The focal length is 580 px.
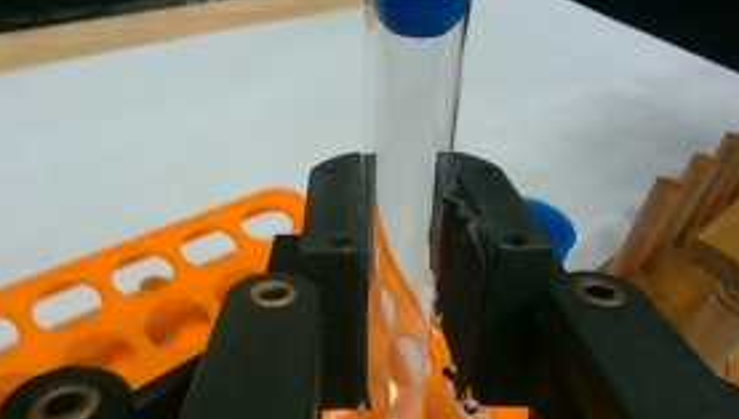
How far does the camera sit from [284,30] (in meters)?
0.439

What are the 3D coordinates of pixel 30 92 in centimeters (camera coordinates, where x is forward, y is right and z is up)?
(32.4, -19.7, 6.8)

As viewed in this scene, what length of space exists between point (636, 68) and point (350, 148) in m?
0.289

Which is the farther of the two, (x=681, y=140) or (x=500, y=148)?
(x=681, y=140)

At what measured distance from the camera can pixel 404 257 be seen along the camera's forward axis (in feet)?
0.275

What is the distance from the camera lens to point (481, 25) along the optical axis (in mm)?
504

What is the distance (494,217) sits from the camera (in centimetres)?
8.0

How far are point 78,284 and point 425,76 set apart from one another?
142mm

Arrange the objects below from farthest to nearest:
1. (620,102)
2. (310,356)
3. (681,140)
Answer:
(620,102)
(681,140)
(310,356)

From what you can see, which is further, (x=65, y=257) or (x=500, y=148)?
(x=500, y=148)

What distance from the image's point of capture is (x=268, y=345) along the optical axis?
0.062 metres

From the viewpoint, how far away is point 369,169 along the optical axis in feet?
0.254

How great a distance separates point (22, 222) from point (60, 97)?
0.108 metres

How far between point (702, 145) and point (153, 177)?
1.143 ft

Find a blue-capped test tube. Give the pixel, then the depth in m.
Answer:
(409, 132), 0.073 m

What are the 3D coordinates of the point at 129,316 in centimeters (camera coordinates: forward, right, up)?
(16.1, -6.8, -3.0)

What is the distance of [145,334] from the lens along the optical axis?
6.23 inches

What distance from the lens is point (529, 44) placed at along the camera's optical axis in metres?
0.487
